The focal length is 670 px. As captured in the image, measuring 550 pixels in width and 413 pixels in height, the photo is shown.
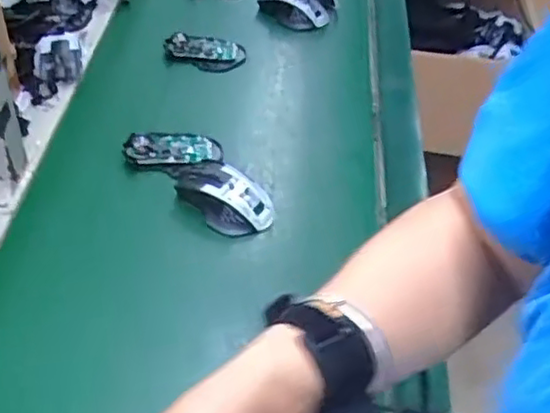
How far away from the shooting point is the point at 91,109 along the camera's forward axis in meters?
0.821

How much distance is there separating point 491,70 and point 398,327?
960 mm

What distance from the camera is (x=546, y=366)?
0.259 metres

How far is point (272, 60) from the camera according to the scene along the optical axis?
931 mm

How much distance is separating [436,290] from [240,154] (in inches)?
17.57

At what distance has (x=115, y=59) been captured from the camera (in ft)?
2.913

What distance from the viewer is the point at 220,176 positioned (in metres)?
0.726

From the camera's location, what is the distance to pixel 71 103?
838mm

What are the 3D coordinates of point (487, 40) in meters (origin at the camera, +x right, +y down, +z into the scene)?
(0.406, -0.321, 1.291)

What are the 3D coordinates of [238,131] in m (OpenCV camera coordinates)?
(-0.046, -0.093, 0.818)

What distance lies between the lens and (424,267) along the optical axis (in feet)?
1.251

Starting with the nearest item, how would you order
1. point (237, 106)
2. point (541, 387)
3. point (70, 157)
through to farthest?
point (541, 387), point (70, 157), point (237, 106)

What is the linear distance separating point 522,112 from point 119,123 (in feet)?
1.897

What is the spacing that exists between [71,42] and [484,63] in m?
0.737

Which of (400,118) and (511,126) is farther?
(400,118)

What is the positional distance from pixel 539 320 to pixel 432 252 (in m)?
0.124

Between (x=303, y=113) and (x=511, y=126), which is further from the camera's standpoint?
(x=303, y=113)

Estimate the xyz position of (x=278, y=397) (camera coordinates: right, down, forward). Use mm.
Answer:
(1, 87, 320)

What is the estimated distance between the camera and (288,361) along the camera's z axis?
0.329m

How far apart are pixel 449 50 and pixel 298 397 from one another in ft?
3.414

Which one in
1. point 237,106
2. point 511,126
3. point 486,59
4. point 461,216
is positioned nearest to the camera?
point 511,126

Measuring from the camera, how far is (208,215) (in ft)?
2.379

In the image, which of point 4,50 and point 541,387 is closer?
point 541,387
